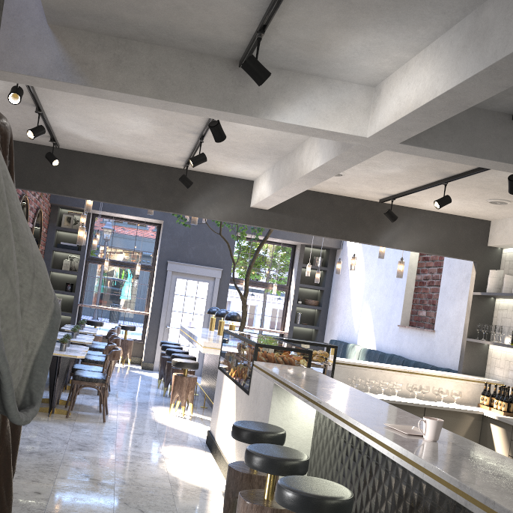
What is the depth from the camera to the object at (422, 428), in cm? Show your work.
Opposite edges: (385, 423), (439, 436)
True size parallel to the image plane ≈ 25.6 cm
Size in pixels = √((439 - 385)² + (436 - 423)²) = 56 px
Focal length ≈ 660 px
Depth = focal length × true size / size in pixels = 660 × 25.6 / 56 = 301.7 cm
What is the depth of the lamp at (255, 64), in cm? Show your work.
Opposite edges: (259, 36), (259, 86)
True size parallel to the image plane ≈ 24.5 cm
Size in pixels = 86 - 36 = 50 px
Depth = focal length × true size / size in pixels = 660 × 24.5 / 50 = 323.4 cm
